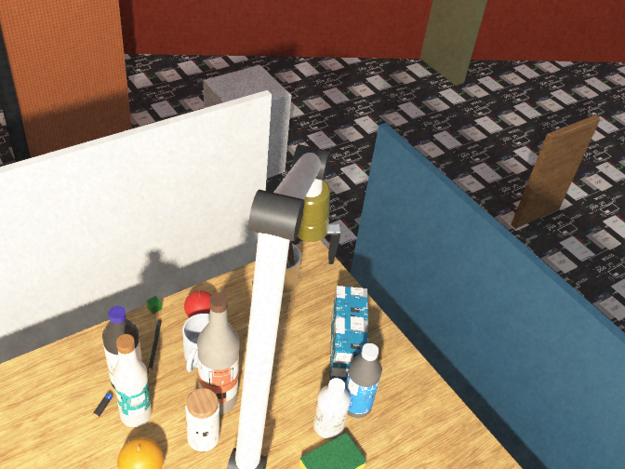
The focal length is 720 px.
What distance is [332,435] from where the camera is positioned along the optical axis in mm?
1374

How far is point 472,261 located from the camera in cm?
152.9

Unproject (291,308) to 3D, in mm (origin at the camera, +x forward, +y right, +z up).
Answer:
(1601, -47, -165)

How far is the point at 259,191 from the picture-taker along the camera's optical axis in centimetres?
88.4

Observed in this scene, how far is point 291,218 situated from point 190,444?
2.145 ft

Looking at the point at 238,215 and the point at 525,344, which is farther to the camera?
the point at 238,215

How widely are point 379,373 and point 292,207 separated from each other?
0.575 m

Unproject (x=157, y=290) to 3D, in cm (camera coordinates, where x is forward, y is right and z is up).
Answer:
(197.7, -42.9, -15.6)

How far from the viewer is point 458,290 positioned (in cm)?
160.5

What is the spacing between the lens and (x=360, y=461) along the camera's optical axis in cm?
132.8

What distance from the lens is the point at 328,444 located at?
1.345 m

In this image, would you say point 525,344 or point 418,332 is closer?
point 525,344

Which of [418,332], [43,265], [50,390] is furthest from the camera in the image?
[418,332]

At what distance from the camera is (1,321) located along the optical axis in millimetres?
1719

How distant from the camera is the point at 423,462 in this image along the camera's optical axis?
4.477 ft

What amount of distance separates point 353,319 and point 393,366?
0.144 metres

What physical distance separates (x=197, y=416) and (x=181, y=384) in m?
0.195
